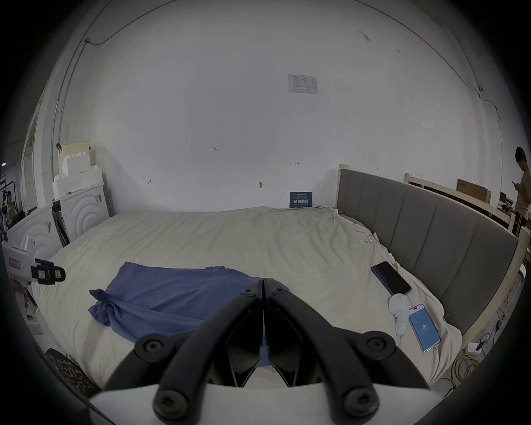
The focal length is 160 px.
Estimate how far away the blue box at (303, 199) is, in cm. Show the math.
Actual span ≈ 17.7 cm
Edge pixels: (290, 200), (312, 199)
Span in the image = √((312 − 290)² + (200 − 199)²) = 22 px
Distance = focal length × actual span / span in the image = 160 × 17.7 / 22 = 128.7 cm
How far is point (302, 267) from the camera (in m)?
0.528
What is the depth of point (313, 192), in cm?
118.8
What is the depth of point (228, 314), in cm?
6.5
